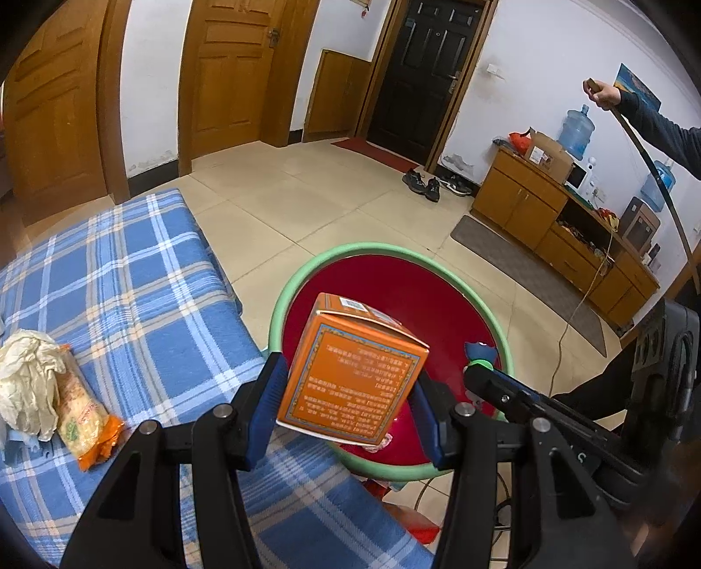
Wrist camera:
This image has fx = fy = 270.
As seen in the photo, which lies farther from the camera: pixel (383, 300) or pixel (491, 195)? pixel (491, 195)
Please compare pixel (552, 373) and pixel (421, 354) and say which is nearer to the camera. pixel (421, 354)
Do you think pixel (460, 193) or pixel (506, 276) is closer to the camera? pixel (506, 276)
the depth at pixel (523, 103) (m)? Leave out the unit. 1.4
